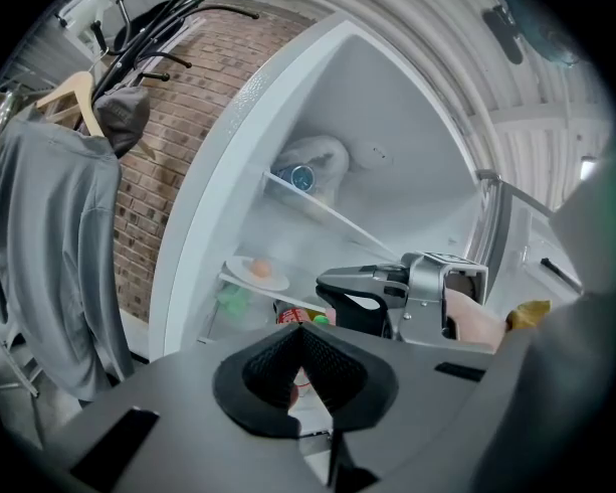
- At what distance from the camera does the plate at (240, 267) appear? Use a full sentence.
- The plate at (240, 267) lies at roughly 30.3 cm from the camera.
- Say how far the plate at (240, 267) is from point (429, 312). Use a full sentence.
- The actual distance between the plate at (240, 267) and point (429, 312) is close to 31.5 cm.
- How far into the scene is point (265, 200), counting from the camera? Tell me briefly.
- The distance between the lens and point (265, 200) is 49.6 cm.
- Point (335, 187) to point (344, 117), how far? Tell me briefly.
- Point (335, 187) and point (344, 117) sit about 20.0 cm from each other.
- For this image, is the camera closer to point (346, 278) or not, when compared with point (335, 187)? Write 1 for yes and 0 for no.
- 1
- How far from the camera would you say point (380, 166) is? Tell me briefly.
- Judging by eye, point (380, 166) is 37.0 cm from the camera.
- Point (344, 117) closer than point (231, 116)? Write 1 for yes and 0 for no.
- 0
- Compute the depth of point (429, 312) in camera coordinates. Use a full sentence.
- In this image, the depth of point (429, 312) is roughly 8.7 cm.
